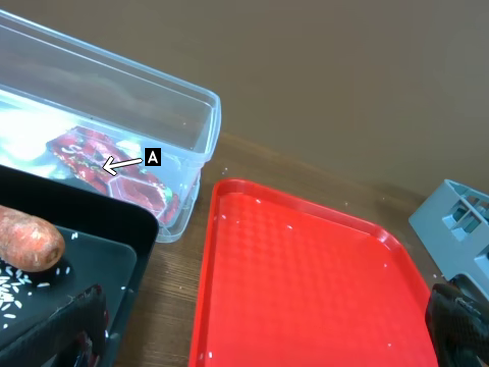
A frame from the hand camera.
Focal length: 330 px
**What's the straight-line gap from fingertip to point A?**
Right now, point A is 28.1 centimeters from the gripper tips.

